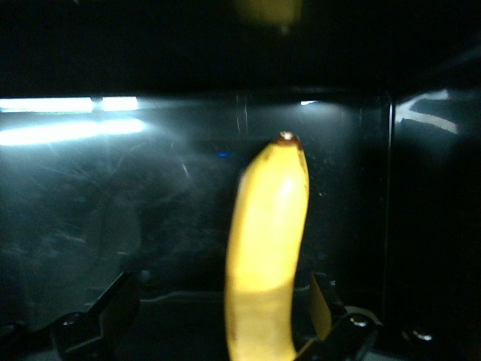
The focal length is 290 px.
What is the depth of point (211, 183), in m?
0.174
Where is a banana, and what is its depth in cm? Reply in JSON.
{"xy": [273, 193], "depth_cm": 13.9}
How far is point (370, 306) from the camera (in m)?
0.188
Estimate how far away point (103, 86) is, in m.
0.152
